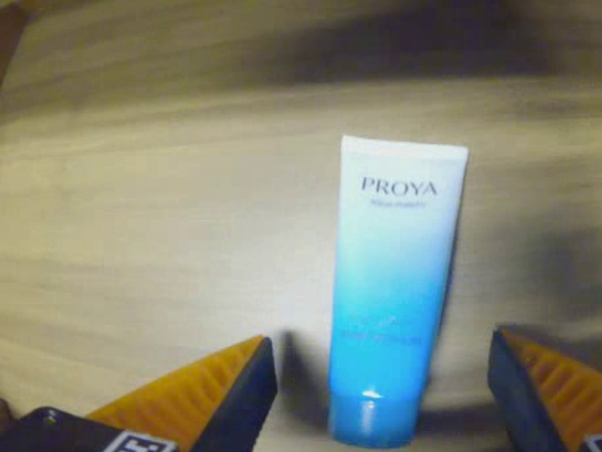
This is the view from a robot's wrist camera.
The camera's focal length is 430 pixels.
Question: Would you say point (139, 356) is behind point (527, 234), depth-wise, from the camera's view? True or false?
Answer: True

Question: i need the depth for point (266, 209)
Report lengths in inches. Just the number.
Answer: 7.2

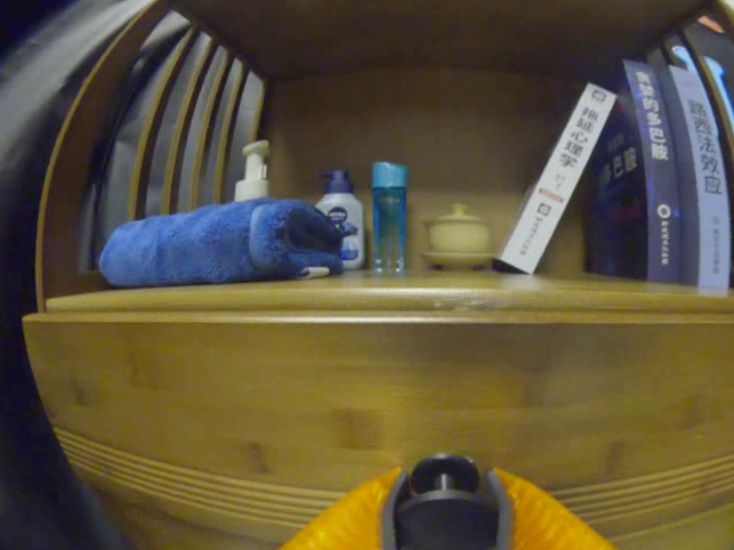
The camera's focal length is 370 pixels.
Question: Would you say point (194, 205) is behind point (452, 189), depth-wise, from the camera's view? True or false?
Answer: False

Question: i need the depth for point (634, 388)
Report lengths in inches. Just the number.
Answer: 4.8

